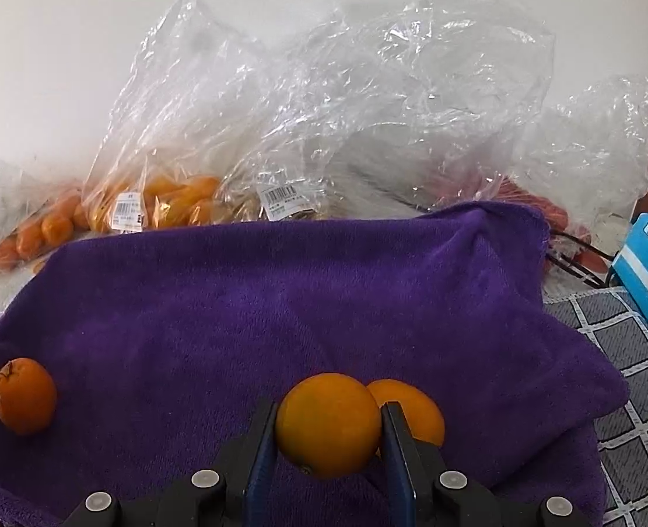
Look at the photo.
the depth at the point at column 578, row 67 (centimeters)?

29.4 cm from the camera.

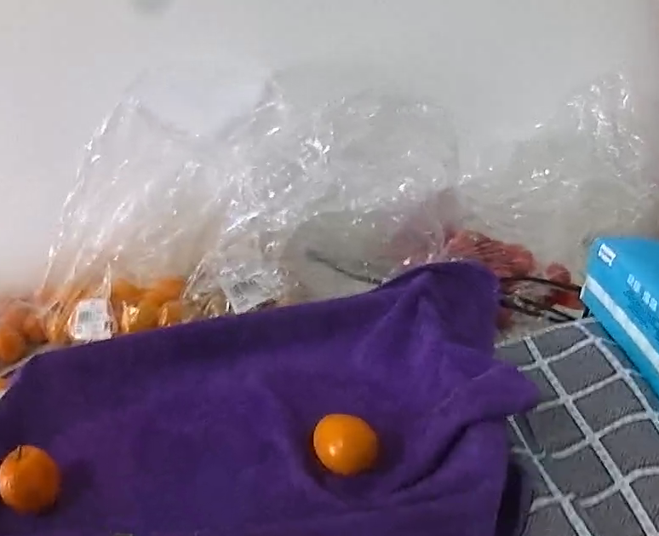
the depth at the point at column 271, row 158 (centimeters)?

39.0 cm from the camera.

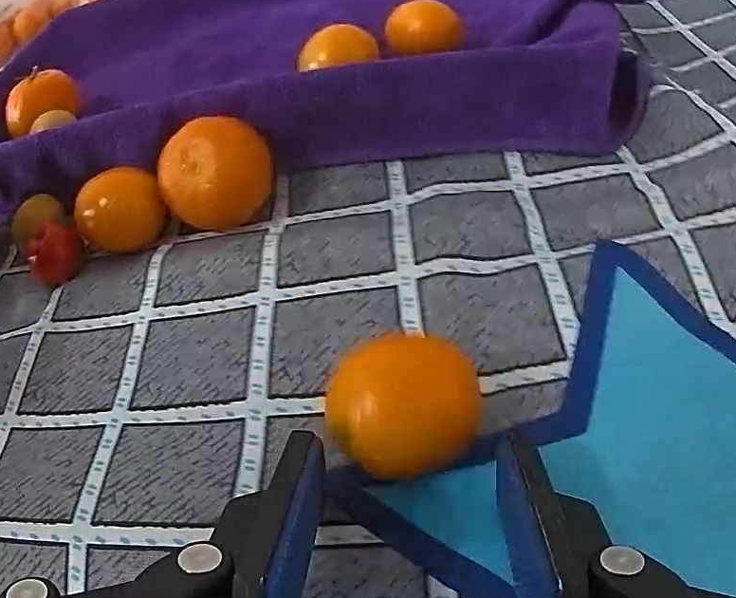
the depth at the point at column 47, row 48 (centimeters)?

32.6 cm from the camera.

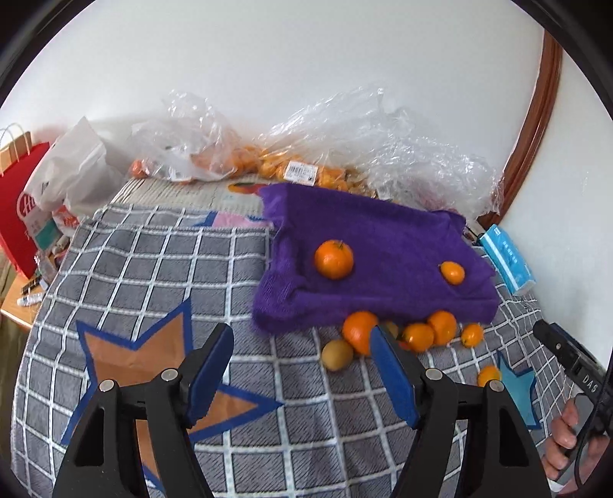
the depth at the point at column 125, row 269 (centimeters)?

20.6 cm from the camera.

